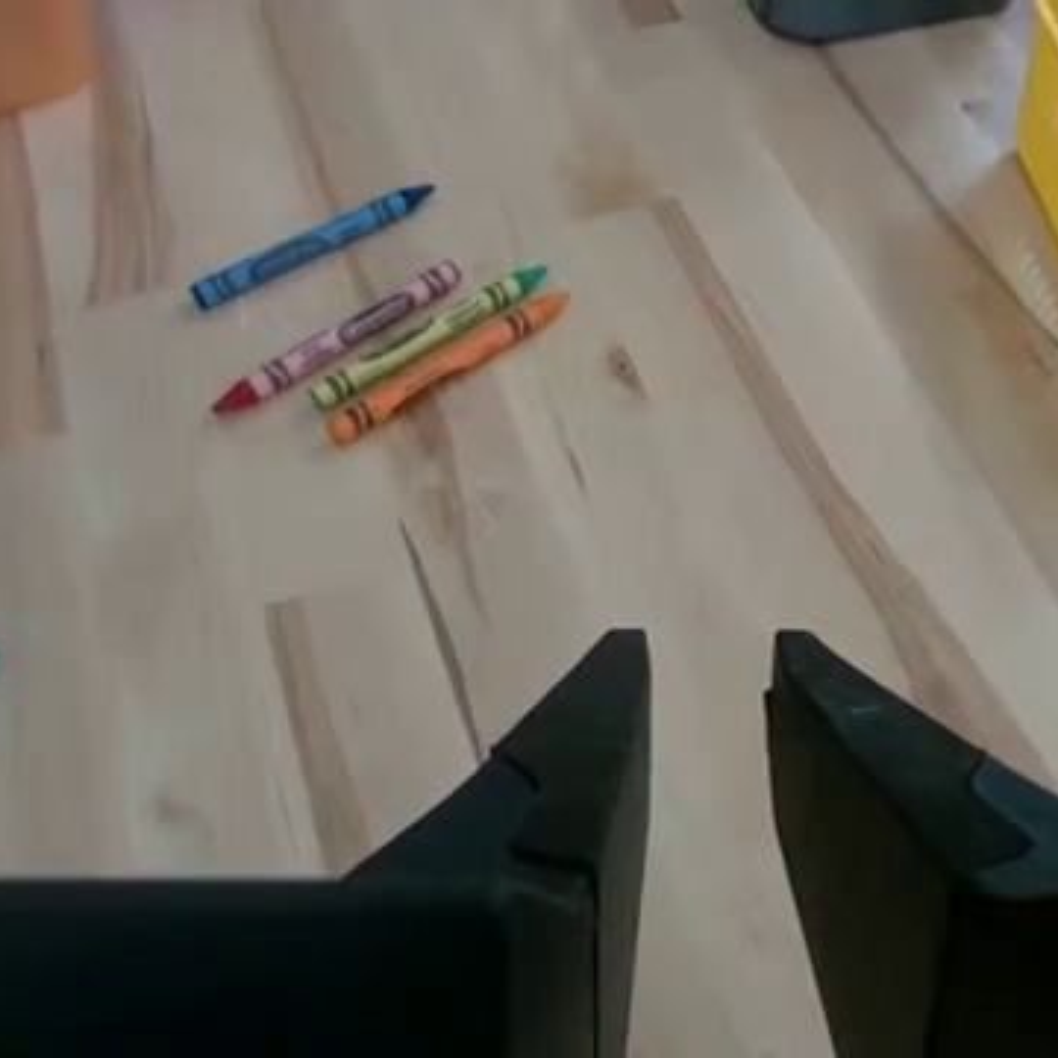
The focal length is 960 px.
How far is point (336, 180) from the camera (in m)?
0.35
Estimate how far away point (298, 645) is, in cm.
26.7
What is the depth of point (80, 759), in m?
0.25
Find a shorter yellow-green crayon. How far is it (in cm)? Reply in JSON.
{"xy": [342, 383], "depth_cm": 30.2}
